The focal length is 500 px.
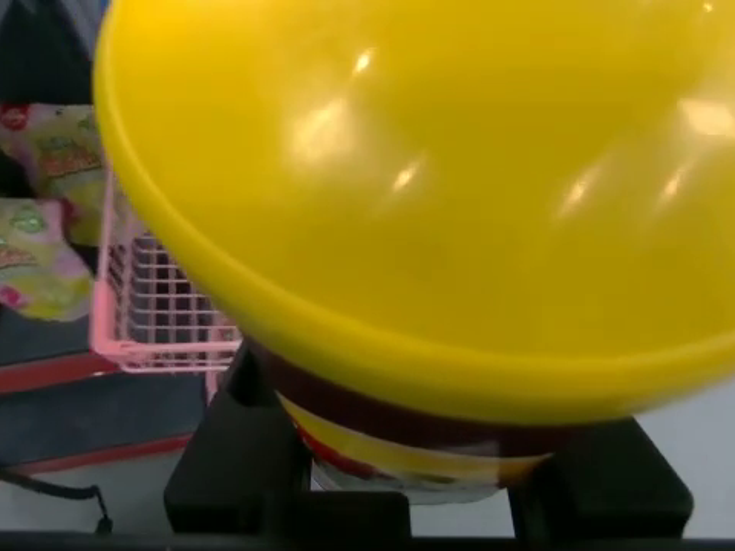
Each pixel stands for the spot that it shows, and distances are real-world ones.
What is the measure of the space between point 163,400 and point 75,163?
1.851ft

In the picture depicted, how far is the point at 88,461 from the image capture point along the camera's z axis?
1020mm

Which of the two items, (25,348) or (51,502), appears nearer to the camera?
(25,348)

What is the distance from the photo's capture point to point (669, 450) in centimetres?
115.0

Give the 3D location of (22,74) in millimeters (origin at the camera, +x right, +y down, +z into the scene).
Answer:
(-422, -246, 607)

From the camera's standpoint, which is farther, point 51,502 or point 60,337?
point 51,502

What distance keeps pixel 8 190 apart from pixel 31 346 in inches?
8.59

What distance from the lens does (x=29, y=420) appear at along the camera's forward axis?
3.312 ft

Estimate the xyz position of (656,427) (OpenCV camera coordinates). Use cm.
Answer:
(65.8, 34.9, 117.5)

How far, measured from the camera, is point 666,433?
3.854ft

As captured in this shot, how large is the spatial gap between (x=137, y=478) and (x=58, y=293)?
590mm

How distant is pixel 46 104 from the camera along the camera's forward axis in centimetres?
64.6

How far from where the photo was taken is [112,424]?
1.022 m

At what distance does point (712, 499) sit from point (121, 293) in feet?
3.947

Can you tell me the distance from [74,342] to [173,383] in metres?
0.380

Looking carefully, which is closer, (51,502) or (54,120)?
(54,120)

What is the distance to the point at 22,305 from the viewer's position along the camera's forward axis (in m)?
0.660

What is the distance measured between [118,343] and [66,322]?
284mm

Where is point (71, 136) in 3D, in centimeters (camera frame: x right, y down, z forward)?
(-38.1, -17.8, 64.0)

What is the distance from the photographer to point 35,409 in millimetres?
1017

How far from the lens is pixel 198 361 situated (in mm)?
524
